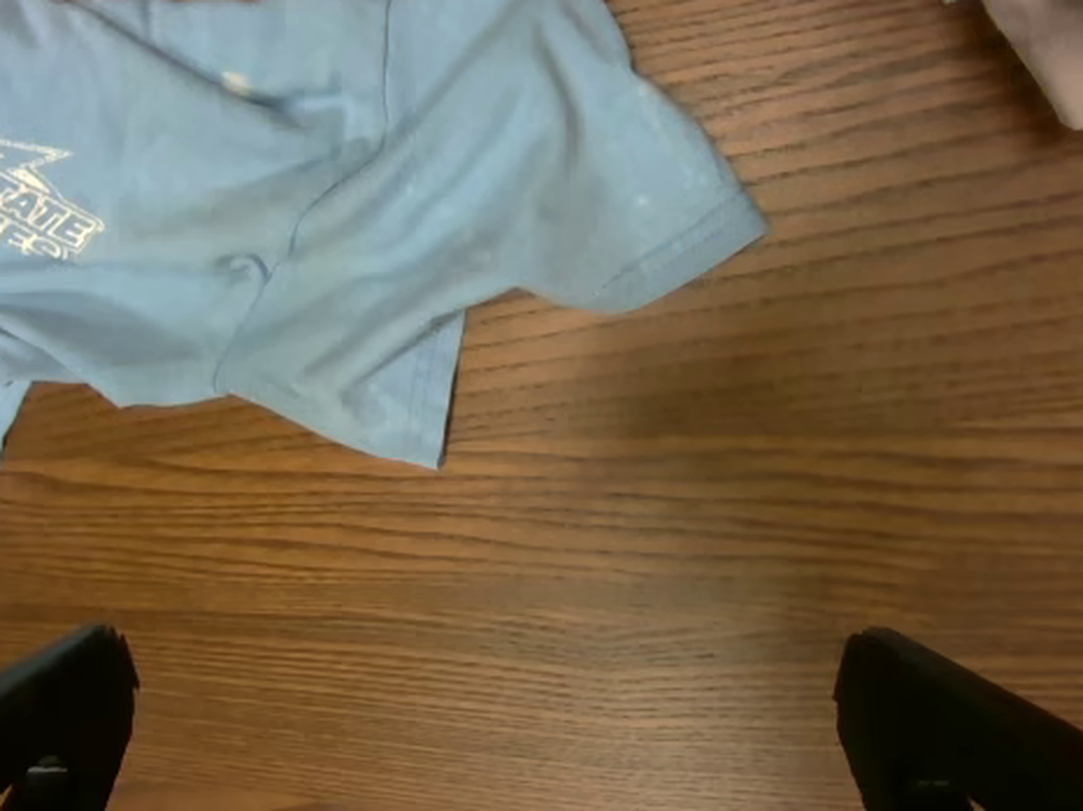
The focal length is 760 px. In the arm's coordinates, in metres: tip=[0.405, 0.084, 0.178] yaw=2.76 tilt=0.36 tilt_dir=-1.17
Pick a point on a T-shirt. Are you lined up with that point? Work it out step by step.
T-shirt: at (161, 198)
Going straight down, the gripper lands at: (620, 400)
Offset right in the image: about -0.189 m
Offset up in the image: about 0.074 m
Image right, in the arm's axes = (cos(yaw), sin(yaw)) = (cos(2.76), sin(2.76)) = (-0.928, 0.372)
Image up, in the arm's axes = (-sin(yaw), cos(yaw)) = (-0.372, -0.928)
Move = offset right * image right + offset up * image up = -0.189 * (-0.928, 0.372) + 0.074 * (-0.372, -0.928) = (0.148, -0.139) m
Target = tip + move = (0.405, 0.084) + (0.148, -0.139) = (0.553, -0.055) m
Distance to move = sqrt(0.148^2 + (-0.139)^2) = 0.203 m
Lined up (within 0.02 m)? 0.203 >= 0.02, so no
